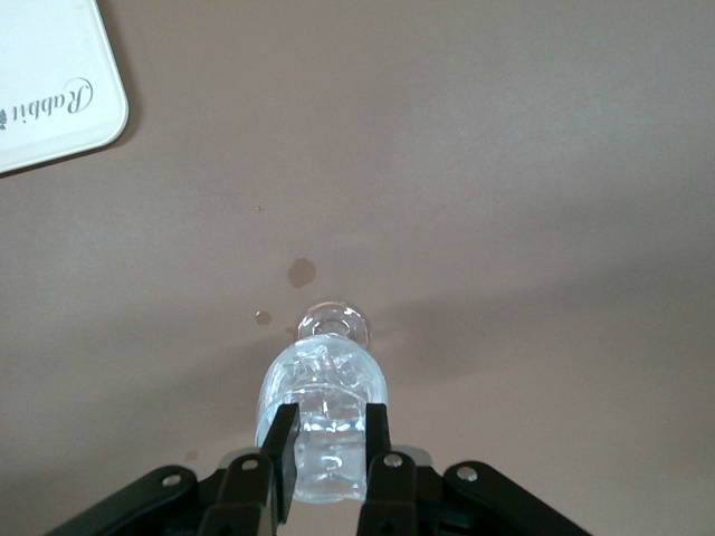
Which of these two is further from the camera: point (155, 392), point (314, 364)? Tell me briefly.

Point (155, 392) is farther.

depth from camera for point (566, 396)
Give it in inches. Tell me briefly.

Its depth is about 16.5 in.

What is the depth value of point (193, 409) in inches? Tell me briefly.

Approximately 16.3 in.

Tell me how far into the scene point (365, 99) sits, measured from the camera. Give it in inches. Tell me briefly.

Looks like 15.2 in.

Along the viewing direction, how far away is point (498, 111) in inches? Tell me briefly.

That's 15.3 in.

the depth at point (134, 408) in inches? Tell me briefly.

About 16.3 in from the camera.

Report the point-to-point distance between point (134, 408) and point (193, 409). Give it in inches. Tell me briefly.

~2.2 in

